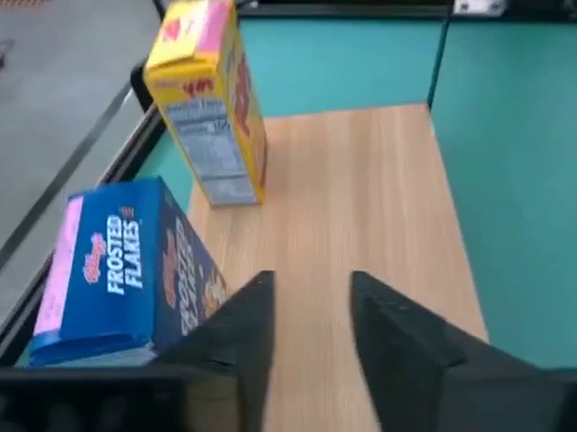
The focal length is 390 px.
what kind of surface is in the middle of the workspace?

It's a light wood-look board on top of a teal surface.

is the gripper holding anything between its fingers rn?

No, the gap between the fingers is empty.

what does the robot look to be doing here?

picking or arranging cereal boxes

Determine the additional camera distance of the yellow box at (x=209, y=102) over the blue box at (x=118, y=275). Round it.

Estimated 9 cm.

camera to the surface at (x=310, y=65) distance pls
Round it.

Somewhere near 45 cm.

